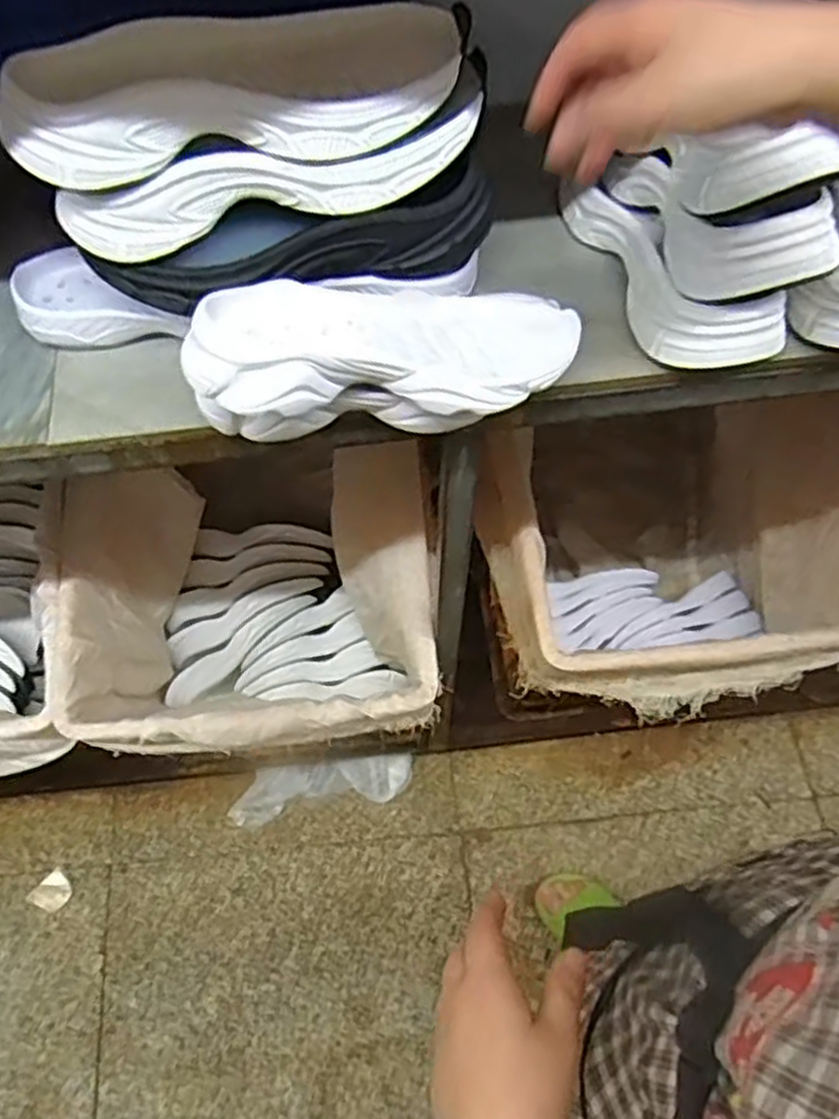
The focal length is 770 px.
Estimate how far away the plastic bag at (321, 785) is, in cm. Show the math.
Endpoints: (232, 805), (412, 772)
Physical span ≈ 32.9 cm
Span in pixels = sqrt((412 - 232)^2 + (805 - 772)^2) = 183 px
Depth = focal length * physical span / span in pixels = 770 * 32.9 / 183 = 138.4 cm
